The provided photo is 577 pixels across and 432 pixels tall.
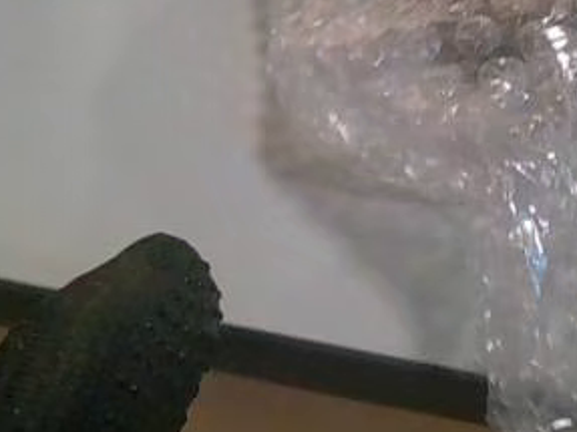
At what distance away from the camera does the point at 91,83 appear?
17.0 cm

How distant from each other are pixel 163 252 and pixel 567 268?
0.179 ft

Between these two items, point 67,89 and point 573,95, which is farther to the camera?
point 67,89

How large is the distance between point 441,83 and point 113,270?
0.069m

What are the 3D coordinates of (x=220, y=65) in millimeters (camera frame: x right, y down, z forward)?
(-14, -31, 169)

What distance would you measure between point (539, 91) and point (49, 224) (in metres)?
0.087

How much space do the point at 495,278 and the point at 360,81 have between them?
0.159ft

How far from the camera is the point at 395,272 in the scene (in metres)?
0.133

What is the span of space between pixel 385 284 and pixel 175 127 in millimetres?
54

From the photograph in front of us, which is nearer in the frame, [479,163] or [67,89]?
[479,163]

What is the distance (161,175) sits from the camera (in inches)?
6.06

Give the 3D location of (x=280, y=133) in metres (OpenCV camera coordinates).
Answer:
(-0.001, -0.015, 0.154)

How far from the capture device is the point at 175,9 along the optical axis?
18.2cm

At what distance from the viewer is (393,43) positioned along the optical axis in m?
0.143

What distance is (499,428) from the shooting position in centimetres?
10.3

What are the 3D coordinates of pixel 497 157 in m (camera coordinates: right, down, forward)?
(0.032, -0.009, 0.122)

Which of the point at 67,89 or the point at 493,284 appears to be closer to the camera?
the point at 493,284

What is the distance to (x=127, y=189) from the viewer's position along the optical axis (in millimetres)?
153

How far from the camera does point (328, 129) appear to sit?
14.5 centimetres

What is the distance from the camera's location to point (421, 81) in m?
0.138
